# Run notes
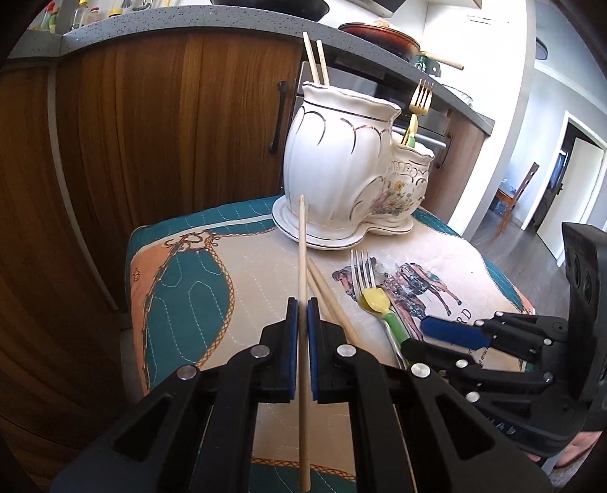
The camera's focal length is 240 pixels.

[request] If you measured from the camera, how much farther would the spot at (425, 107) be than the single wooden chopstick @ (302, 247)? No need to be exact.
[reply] 94 mm.
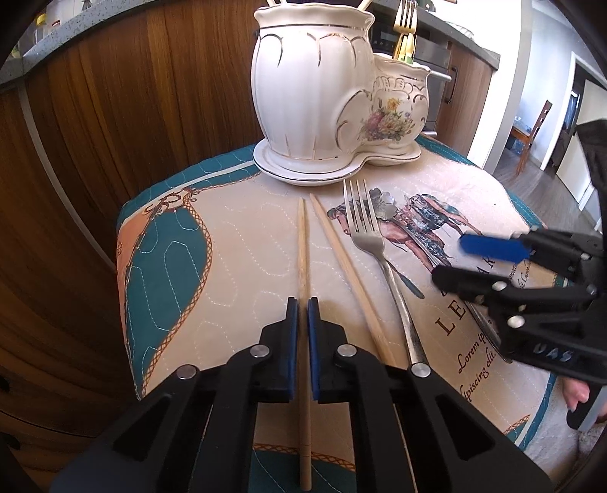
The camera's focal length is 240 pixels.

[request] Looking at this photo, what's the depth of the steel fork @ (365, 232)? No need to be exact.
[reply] 168 mm.
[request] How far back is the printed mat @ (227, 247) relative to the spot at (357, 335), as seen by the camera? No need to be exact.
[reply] 35 mm.
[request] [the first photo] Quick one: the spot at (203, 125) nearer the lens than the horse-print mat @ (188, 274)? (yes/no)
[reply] No.
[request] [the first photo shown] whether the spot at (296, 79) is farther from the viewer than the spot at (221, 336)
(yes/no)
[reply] Yes.
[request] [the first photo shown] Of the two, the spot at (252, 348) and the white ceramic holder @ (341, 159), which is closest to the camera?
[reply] The spot at (252, 348).
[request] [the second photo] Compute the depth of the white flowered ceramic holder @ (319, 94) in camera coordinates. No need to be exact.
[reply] 124 mm.
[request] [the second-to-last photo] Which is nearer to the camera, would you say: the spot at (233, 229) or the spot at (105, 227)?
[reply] The spot at (233, 229).
